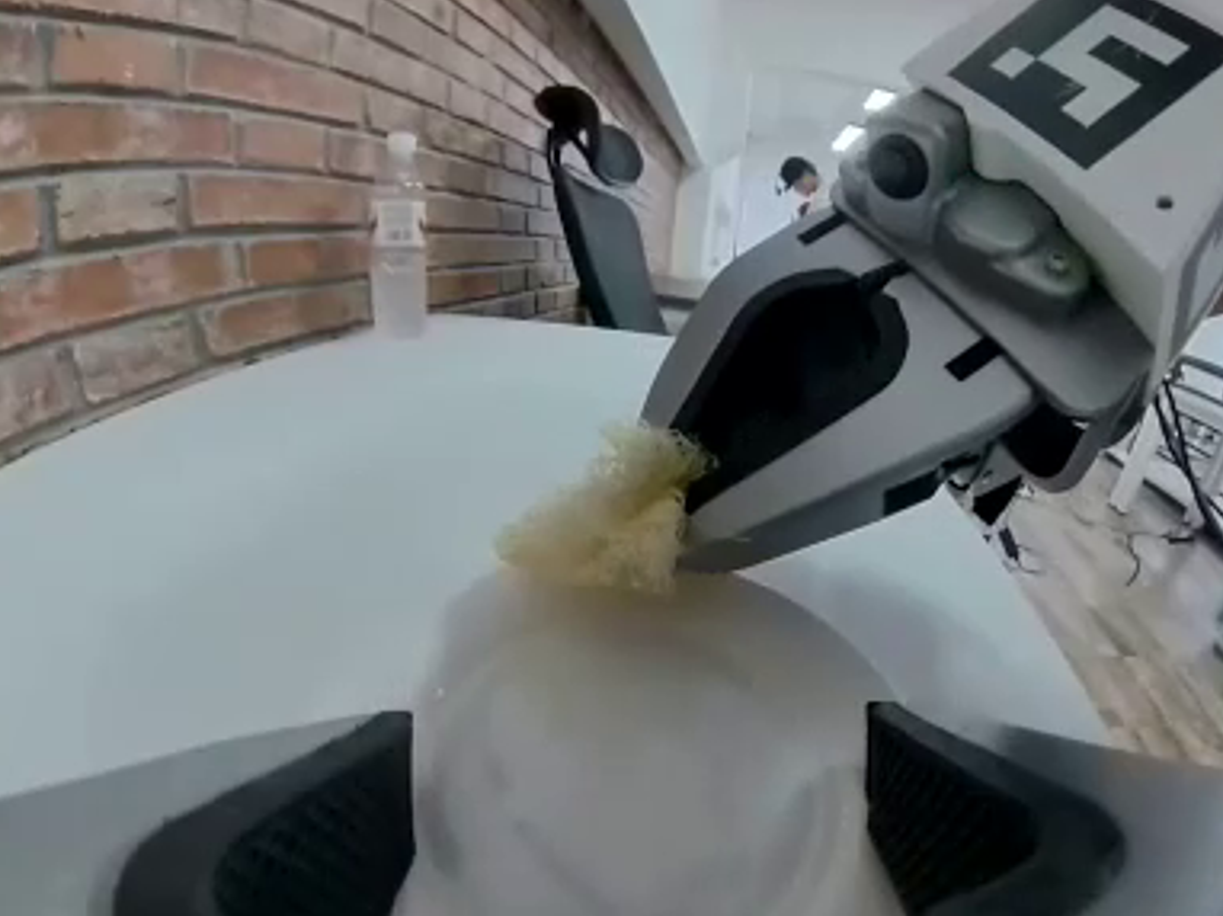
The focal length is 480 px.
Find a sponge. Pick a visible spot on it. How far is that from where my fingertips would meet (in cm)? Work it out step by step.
Where the fingertips would meet: at (680, 701), depth ≈ 11.0 cm
Sponge: at (597, 520), depth ≈ 12.9 cm
Forward = object depth − fingertip depth = 12.9 − 11.0 = 1.9 cm
Right of the fingertips ≈ -2.1 cm
Down from the fingertips ≈ -4.2 cm
Total distance = √(forward² + right² + down²) = √(1.9² + (-2.1)² + (-4.2)²) = 5.1 cm
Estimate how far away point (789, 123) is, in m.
3.092
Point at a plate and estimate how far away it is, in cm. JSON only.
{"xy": [635, 863], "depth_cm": 9.0}
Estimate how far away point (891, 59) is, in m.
2.156
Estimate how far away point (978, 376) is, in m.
0.113
